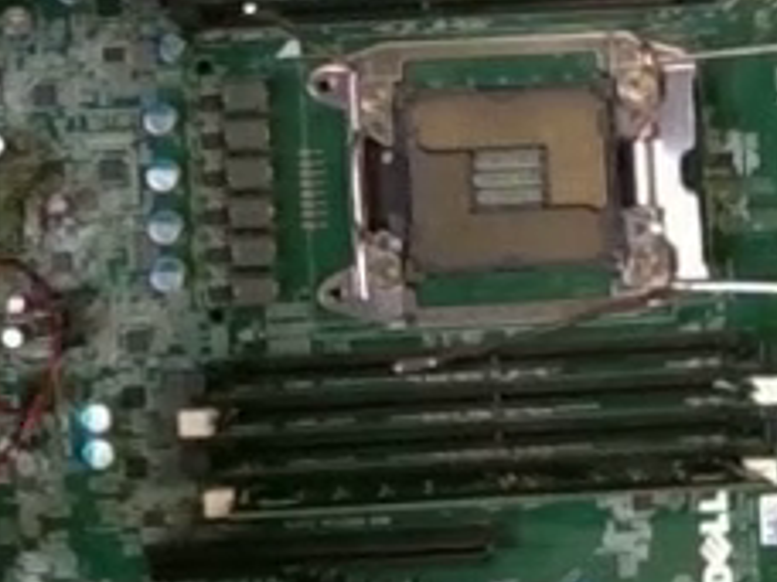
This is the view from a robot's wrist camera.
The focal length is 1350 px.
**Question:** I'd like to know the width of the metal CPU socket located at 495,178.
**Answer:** About 0.054 meters

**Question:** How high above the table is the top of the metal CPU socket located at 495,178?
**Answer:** About 0.016 meters

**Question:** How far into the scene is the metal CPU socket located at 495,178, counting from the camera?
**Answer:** About 0.357 meters

